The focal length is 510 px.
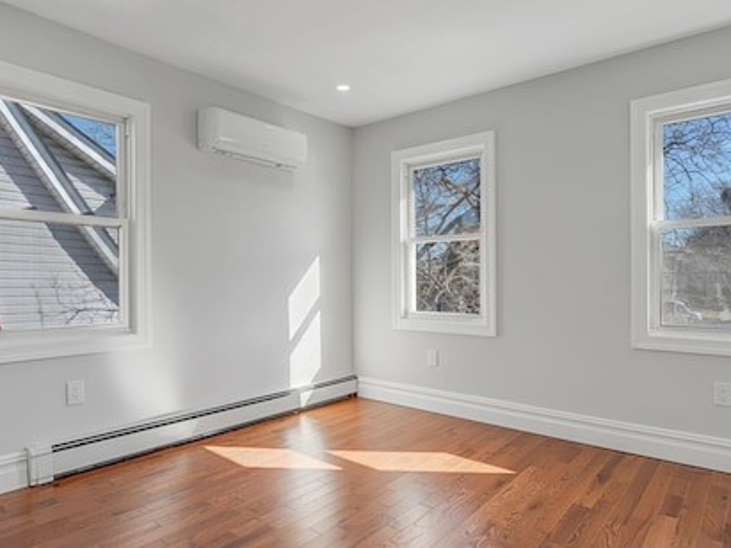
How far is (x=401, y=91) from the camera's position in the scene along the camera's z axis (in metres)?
3.84

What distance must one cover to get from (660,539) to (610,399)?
4.04 feet

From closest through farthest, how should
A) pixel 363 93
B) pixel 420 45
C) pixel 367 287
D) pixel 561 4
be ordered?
pixel 561 4
pixel 420 45
pixel 363 93
pixel 367 287

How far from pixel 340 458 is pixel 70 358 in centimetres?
166

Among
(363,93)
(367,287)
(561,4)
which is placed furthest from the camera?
(367,287)

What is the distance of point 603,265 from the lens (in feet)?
10.6

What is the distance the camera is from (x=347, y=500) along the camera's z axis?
2468mm

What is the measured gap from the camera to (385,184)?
14.7 feet

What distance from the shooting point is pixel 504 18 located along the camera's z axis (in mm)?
2768

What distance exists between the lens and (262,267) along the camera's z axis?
3.92 m

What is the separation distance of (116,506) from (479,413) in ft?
8.11

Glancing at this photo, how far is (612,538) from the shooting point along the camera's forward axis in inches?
81.3

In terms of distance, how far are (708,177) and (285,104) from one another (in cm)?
300

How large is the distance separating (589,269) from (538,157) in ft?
2.83

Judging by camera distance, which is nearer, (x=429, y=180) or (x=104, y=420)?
(x=104, y=420)

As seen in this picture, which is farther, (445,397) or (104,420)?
(445,397)

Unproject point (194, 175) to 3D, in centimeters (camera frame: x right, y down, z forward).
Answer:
(-116, -67, 350)

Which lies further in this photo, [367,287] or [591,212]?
[367,287]

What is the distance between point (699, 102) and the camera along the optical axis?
2.89 m

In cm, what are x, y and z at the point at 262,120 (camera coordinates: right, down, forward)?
(-79, -118, 397)

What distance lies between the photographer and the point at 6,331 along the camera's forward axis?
8.93ft

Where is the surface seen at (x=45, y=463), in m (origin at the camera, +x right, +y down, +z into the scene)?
(-1.70, 1.01, 2.72)

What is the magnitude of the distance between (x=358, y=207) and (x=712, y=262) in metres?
2.78
